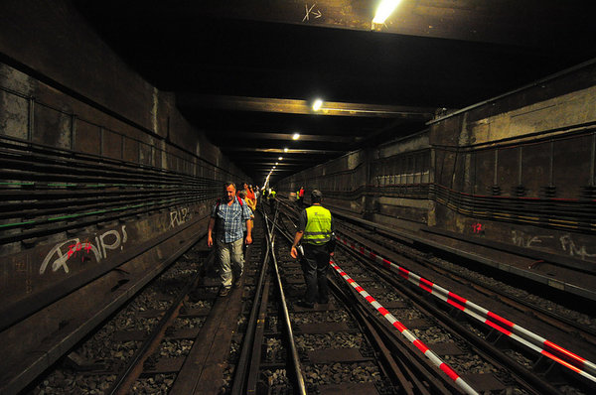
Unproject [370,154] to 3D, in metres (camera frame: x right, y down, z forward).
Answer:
(4.90, -2.94, 17.64)

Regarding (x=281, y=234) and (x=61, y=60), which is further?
(x=281, y=234)

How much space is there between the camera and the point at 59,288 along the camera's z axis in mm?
3666

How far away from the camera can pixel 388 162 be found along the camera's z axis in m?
15.7

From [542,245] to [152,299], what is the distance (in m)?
9.29

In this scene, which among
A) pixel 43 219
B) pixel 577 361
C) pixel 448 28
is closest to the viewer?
pixel 577 361

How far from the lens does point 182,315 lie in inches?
169

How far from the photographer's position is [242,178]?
146 feet

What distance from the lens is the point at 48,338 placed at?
3197 mm

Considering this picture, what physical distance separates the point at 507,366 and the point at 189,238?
934 cm

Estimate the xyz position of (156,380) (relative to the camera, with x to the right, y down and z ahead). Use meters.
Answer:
(-1.57, 2.03, 2.87)

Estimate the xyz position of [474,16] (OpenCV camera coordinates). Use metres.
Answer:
(3.56, -3.66, 5.24)

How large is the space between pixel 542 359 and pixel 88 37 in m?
8.23

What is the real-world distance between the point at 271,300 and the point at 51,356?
121 inches

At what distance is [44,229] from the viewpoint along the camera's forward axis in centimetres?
355

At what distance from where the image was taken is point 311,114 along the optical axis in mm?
10641

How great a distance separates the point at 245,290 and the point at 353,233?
27.4 ft

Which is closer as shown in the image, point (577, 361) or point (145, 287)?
point (577, 361)

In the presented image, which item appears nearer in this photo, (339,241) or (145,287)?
(145,287)

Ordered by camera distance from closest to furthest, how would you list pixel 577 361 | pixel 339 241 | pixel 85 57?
pixel 577 361 → pixel 85 57 → pixel 339 241

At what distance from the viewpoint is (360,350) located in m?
3.41

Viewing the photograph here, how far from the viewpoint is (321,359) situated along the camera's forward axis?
3.21m

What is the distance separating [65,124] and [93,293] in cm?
276
